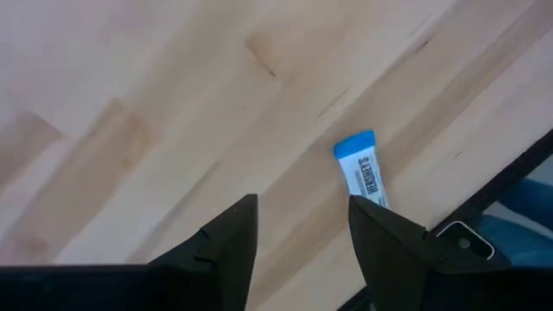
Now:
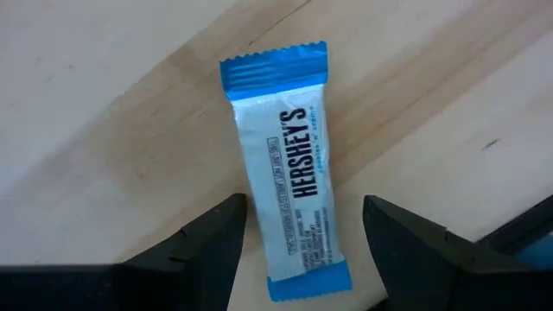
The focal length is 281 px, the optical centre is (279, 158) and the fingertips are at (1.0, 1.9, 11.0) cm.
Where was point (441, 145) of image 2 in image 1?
[432, 159]
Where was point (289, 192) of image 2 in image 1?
[366, 191]
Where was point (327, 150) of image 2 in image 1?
[379, 171]
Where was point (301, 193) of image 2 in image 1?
[370, 191]
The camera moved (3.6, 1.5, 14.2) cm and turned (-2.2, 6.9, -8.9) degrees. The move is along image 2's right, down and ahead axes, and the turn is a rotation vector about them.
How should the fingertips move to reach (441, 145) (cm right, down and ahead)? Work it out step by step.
In image 1: (432, 159)
Lens distortion: small
Corrected for the turn = (432, 159) rotated by (2.2, -6.9, 8.9) degrees = (390, 168)
Shift in x = 390 − 441 = -51 px
Pixels from centre = 390 − 279 = 111 px
Depth = (focal length × move right − pixels from centre × move ahead) ÷ shift = (281 × 3.6 − 111 × 14.2) ÷ (-51) = (1011.6 − 1576.2) ÷ (-51) = -564.6 ÷ (-51) = 11.1 cm
Right of the camera = (x − centre x) × depth ÷ focal length = (441 − 279) × 11.1 ÷ 281 = 6.4 cm
Down from the camera = (y − centre y) × depth ÷ focal length = (145 − 158) × 11.1 ÷ 281 = -0.5 cm
From the fingertips = (right, down, depth) − fingertips = (6.4, -0.5, 11.1) − (1.0, 1.9, 11.0) = (5.4, -2.4, 0.1) cm
Between the fingers? no
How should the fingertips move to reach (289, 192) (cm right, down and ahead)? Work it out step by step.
In image 1: (366, 191)
Lens distortion: small
Corrected for the turn = (366, 191) rotated by (2.2, -6.9, 8.9) degrees = (325, 189)
Shift in x = 325 − 289 = 36 px
Pixels from centre = 325 − 279 = 46 px
Depth = (focal length × move right − pixels from centre × move ahead) ÷ shift = (281 × 3.6 − 46 × 14.2) ÷ 36 = (1011.6 − 653.2) ÷ 36 = 358.4 ÷ 36 = 10.0 cm
Right of the camera = (x − centre x) × depth ÷ focal length = (289 − 279) × 10.0 ÷ 281 = 0.4 cm
Down from the camera = (y − centre y) × depth ÷ focal length = (192 − 158) × 10.0 ÷ 281 = 1.2 cm
From the fingertips = (right, down, depth) − fingertips = (0.4, 1.2, 10.0) − (1.0, 1.9, 11.0) = (-0.6, -0.7, -1.0) cm
Between the fingers? maybe
